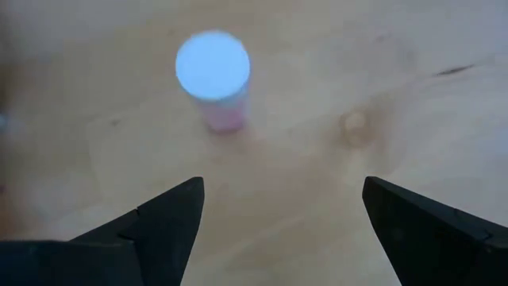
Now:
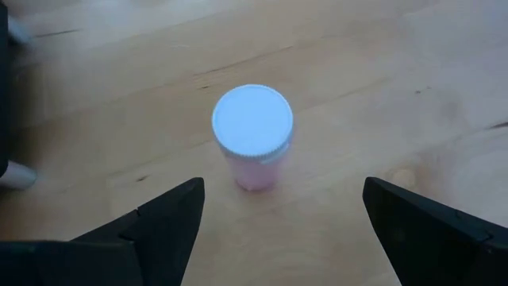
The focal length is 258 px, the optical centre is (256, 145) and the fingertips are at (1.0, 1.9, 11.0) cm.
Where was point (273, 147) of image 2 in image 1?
[231, 91]
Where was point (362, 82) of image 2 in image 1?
[326, 27]
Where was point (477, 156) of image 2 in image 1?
[425, 100]
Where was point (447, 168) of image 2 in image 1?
[396, 111]
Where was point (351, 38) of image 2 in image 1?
out of view
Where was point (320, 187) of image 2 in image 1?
[282, 129]
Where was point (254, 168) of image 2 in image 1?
[217, 111]
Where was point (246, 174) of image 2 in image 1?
[210, 117]
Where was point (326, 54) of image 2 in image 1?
out of view
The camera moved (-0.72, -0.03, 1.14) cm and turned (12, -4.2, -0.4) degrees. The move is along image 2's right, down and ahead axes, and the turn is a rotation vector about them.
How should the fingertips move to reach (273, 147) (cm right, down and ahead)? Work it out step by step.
Same point in image 1: (231, 91)
Lens distortion: small
With the camera's turn undone = (231, 91) rotated by (-12, 4.2, 0.4) degrees = (251, 146)
Parallax in x = 251 - 273 = -22 px
Pixels from centre = 251 - 256 = -5 px
Depth = (focal length · move right - pixels from centre · move ahead) / parallax = (258 · (-0.72) - (-5) · 1.14) / (-22) = (-185.76 - (-5.7)) / (-22) = -180.06 / (-22) = 8.2 cm
Right of the camera = (x - centre x) · depth / focal length = (273 - 256) · 8.2 / 258 = 0.5 cm
Down from the camera = (y - centre y) · depth / focal length = (147 - 145) · 8.2 / 258 = 0.1 cm
Offset = (right, down, depth) - fingertips = (0.5, 0.1, 8.2) - (1.0, 1.9, 11.0) = (-0.5, -1.8, -2.8) cm
If I closed now, would that point be between the fingertips? no
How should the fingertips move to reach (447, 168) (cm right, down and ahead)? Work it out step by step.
Same point in image 1: (396, 111)
Lens distortion: small
With the camera's turn undone = (396, 111) rotated by (-12, 4.2, 0.4) degrees = (421, 166)
Parallax in x = 421 - 447 = -26 px
Pixels from centre = 421 - 256 = 165 px
Depth = (focal length · move right - pixels from centre · move ahead) / parallax = (258 · (-0.72) - 165 · 1.14) / (-26) = (-185.76 - 188.1) / (-26) = -373.86 / (-26) = 14.4 cm
Right of the camera = (x - centre x) · depth / focal length = (447 - 256) · 14.4 / 258 = 10.7 cm
Down from the camera = (y - centre y) · depth / focal length = (168 - 145) · 14.4 / 258 = 1.3 cm
Offset = (right, down, depth) - fingertips = (10.7, 1.3, 14.4) - (1.0, 1.9, 11.0) = (9.7, -0.6, 3.4) cm
If I closed now, would that point be between the fingertips? no
